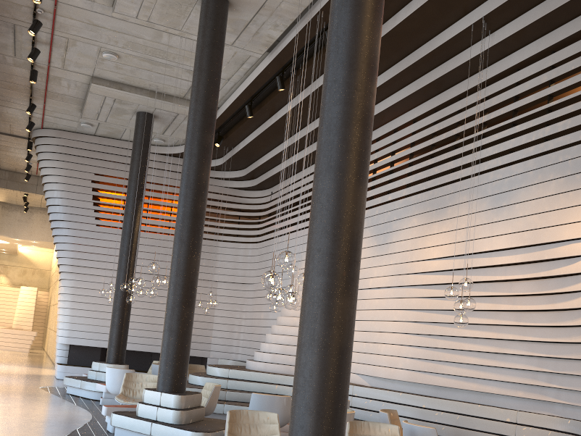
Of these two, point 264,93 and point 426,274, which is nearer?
point 426,274

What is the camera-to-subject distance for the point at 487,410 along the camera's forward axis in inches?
326

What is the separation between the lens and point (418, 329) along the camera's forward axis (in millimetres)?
9302

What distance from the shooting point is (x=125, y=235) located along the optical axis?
13.3m

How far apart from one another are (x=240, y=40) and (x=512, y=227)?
508 centimetres

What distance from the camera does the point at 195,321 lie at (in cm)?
1628

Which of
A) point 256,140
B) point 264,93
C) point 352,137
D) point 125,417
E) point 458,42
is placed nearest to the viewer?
point 352,137

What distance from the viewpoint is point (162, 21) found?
387 inches

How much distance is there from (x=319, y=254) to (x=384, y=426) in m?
2.99

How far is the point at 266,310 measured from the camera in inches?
589

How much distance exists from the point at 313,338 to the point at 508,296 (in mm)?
4798

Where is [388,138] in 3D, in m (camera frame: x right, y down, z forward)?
(1.69, -1.35, 11.18)

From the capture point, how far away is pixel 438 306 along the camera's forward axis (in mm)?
8975

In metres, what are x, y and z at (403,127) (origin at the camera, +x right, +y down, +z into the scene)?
(1.89, -1.50, 10.83)

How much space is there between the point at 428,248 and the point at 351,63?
209 inches

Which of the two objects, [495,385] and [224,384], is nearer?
[495,385]

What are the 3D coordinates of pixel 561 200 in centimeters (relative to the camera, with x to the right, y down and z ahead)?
(299, -18, 705)

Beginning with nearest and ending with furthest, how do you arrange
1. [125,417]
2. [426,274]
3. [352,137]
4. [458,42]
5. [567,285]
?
[352,137] < [567,285] < [125,417] < [458,42] < [426,274]

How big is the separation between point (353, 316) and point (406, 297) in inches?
222

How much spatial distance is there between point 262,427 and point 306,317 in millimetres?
2673

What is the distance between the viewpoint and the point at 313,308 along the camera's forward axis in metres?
4.12

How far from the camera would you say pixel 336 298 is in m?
4.10

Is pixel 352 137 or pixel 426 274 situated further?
pixel 426 274
